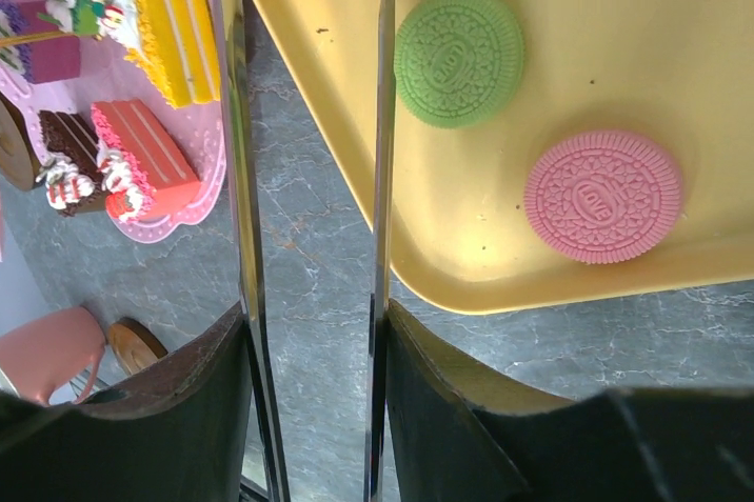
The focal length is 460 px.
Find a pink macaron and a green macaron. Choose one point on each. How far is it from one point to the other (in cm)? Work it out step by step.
Pink macaron: at (602, 194), depth ~ 14.4 cm
Green macaron: at (460, 37), depth ~ 14.8 cm
Difference across the image ~ 6.8 cm
Depth difference = 14.8 - 14.4 = 0.4 cm
Distance = sqrt(difference across the image**2 + depth difference**2) = sqrt(6.8**2 + 0.4**2) = 6.8 cm
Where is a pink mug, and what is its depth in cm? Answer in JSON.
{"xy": [32, 360], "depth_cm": 46.3}
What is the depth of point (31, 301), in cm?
63.5
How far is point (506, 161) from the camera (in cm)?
16.2
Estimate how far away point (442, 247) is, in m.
0.20
